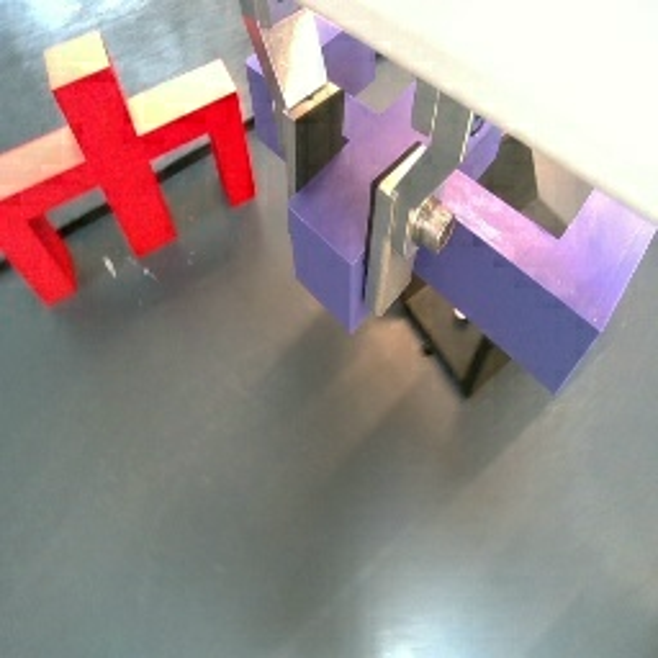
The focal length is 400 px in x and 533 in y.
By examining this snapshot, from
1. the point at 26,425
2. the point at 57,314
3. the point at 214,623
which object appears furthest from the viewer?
the point at 57,314

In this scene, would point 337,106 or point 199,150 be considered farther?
point 199,150

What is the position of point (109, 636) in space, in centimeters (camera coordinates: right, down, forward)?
(-10.2, 11.0, 19.1)

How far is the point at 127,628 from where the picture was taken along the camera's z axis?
0.193m

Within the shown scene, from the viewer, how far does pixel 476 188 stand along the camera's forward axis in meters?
0.147

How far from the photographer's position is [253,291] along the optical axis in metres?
0.269

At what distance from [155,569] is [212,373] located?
0.279ft

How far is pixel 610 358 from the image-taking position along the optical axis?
0.240m

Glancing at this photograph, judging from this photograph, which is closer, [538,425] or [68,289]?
[538,425]

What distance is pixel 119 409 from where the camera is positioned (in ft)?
0.782

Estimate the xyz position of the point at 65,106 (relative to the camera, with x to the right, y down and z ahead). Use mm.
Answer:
(-133, -88, 207)

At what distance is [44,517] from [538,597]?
25.5 cm

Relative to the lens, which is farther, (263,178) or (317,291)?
(263,178)

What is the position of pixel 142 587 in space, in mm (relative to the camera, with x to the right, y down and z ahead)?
(-89, 96, 200)

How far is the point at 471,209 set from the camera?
143mm

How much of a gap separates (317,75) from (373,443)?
14.5 cm

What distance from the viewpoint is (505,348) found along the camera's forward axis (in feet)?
0.502

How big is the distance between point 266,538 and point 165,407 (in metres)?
0.084

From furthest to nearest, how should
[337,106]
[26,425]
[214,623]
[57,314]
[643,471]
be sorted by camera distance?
[57,314] → [26,425] → [643,471] → [214,623] → [337,106]

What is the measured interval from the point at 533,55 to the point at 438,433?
18.4 cm

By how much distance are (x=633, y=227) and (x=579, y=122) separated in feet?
0.334

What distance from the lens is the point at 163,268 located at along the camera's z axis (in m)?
0.280

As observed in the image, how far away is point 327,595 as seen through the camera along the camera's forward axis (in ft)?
0.641
